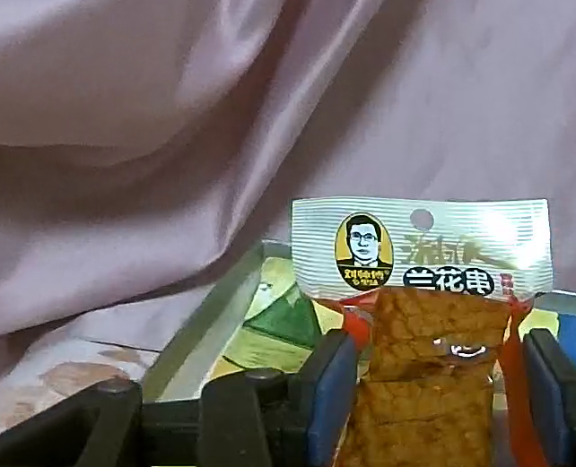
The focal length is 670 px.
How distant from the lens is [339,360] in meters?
0.124

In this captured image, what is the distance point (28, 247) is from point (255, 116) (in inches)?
5.69

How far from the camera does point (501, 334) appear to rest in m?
0.154

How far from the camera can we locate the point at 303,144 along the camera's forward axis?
44.1cm

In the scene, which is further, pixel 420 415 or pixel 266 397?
pixel 420 415

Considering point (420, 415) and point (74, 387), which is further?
point (74, 387)

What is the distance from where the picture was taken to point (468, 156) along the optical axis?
0.444 meters

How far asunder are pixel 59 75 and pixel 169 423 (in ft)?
0.683

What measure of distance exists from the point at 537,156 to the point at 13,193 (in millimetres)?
331

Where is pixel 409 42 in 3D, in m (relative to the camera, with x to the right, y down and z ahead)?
(0.081, -0.130, 0.439)

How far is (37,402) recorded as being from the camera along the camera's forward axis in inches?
10.91

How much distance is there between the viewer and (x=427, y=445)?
131 millimetres

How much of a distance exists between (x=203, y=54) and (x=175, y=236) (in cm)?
11.9

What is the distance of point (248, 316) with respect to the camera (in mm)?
360

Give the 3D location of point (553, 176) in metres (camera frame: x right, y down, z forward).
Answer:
(0.179, -0.038, 0.429)

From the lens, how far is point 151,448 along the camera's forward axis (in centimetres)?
9.7

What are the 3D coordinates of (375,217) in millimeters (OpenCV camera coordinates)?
(24, -4, 186)

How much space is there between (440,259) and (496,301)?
0.065ft

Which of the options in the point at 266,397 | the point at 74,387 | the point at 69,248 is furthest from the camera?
the point at 69,248

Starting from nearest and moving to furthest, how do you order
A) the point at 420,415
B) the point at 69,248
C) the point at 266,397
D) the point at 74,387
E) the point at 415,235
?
the point at 266,397 → the point at 420,415 → the point at 415,235 → the point at 74,387 → the point at 69,248

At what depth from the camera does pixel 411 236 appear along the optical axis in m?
0.182

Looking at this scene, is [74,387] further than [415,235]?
Yes

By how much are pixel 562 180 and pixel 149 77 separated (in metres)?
0.284
